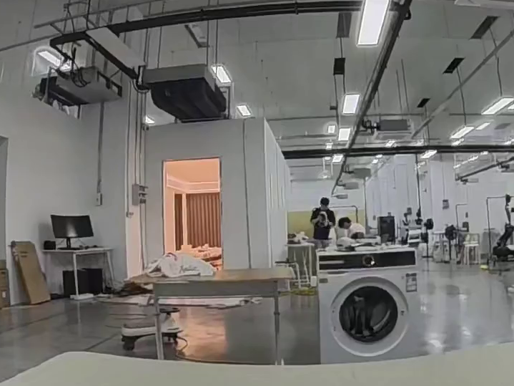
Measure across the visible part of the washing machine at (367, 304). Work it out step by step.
Real size ≈ 58.5 cm
Edges: (319, 305), (416, 303)
Apparent size = √((416 - 319)² + (305 - 303)²) = 97 px
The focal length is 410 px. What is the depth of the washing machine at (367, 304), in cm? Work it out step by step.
Distance from the camera = focal length × real size / apparent size = 410 × 58.5 / 97 = 247.3 cm
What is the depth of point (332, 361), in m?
2.291
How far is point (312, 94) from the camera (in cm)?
1002.1
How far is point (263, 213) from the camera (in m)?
7.361
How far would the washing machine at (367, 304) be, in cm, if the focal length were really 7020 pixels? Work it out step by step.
Distance from the camera = focal length × real size / apparent size = 7020 × 58.5 / 97 = 4233.7 cm
